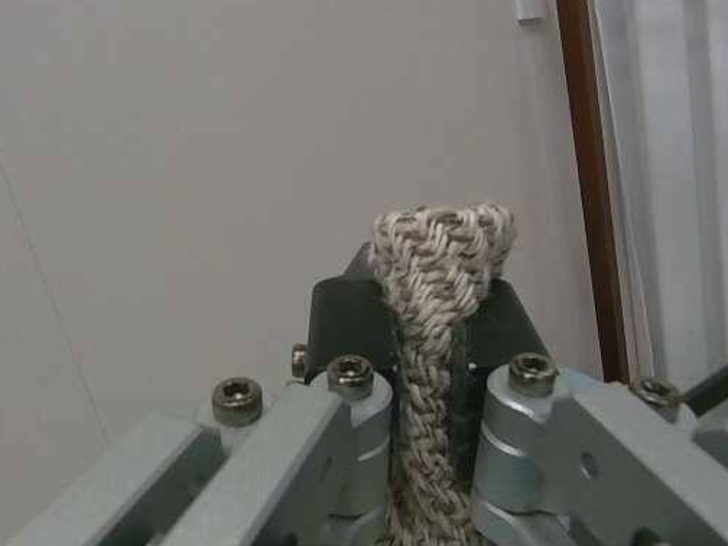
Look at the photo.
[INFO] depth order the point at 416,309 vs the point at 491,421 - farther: The point at 416,309
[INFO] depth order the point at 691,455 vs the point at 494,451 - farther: The point at 494,451
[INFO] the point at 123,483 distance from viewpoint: 0.086 metres
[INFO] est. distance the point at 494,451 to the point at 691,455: 0.046 metres
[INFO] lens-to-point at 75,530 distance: 0.077 metres
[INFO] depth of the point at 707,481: 0.084 metres
